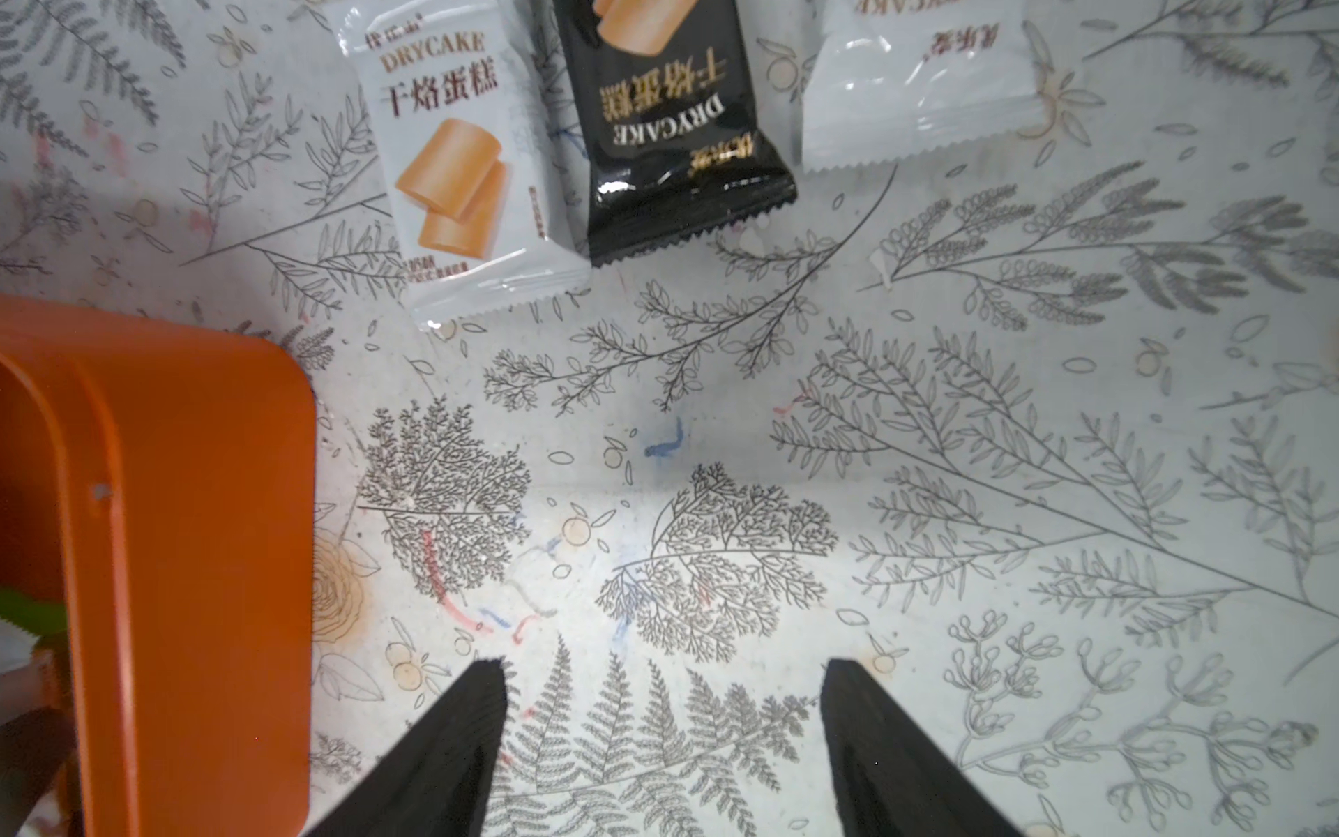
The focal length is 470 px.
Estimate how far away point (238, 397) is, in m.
0.131
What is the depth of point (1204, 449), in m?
0.125
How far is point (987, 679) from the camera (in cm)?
14.0
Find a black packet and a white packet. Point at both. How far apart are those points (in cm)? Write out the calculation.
Black packet: at (690, 169), depth ~ 11.6 cm
White packet: at (923, 79), depth ~ 11.1 cm
Difference across the image ~ 5.8 cm
Depth difference = 11.6 - 11.1 = 0.5 cm
Total distance = sqrt(difference across the image**2 + depth difference**2) = sqrt(5.8**2 + 0.5**2) = 5.8 cm
